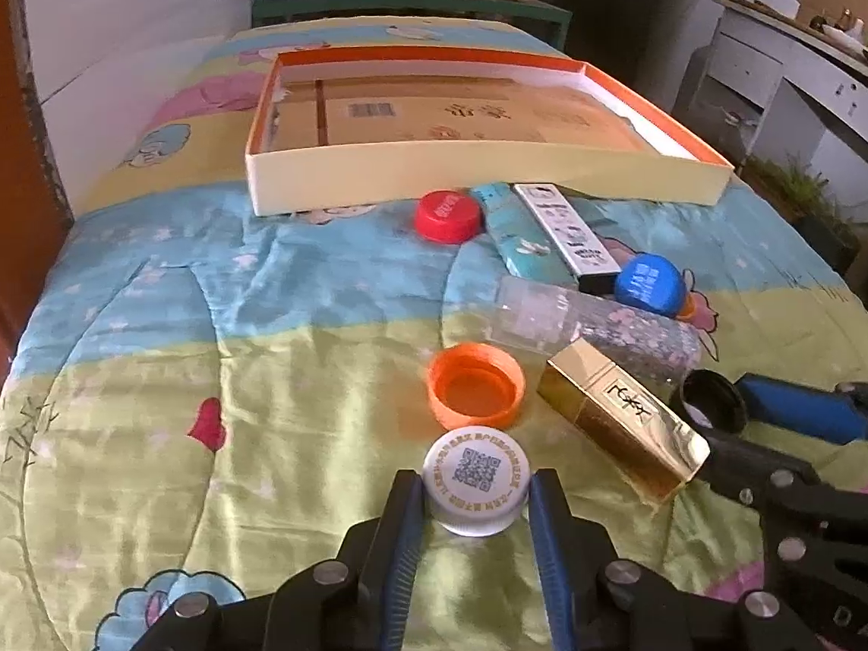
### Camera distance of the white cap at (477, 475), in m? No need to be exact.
0.12 meters

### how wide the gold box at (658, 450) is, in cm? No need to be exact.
2 centimeters

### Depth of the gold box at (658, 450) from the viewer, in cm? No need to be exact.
13 centimeters

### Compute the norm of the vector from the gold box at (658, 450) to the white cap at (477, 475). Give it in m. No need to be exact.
0.05 meters

